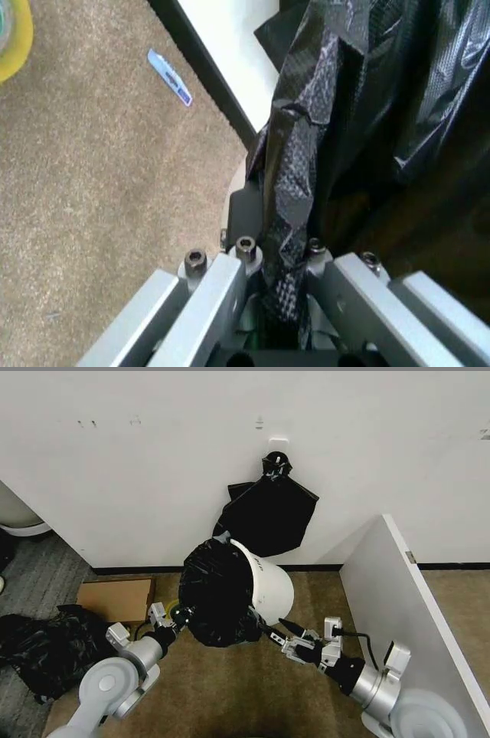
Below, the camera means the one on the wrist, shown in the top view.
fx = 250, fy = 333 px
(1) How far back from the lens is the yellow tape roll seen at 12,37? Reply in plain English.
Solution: Approximately 26.4 centimeters.
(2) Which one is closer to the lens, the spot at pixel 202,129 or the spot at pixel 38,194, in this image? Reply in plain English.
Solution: Should be the spot at pixel 38,194.
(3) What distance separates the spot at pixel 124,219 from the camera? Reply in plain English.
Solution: Its depth is about 40.2 centimeters.
